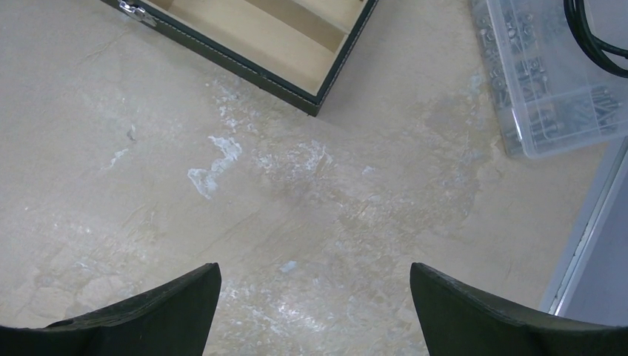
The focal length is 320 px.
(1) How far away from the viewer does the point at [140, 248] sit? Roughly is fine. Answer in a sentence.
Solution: That's 30 cm.
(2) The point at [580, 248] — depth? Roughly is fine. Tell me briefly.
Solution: Roughly 33 cm from the viewpoint.
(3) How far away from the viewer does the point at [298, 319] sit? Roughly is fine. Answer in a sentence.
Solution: It's roughly 31 cm from the lens.
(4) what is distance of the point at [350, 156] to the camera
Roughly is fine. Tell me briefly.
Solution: 31 cm, roughly.
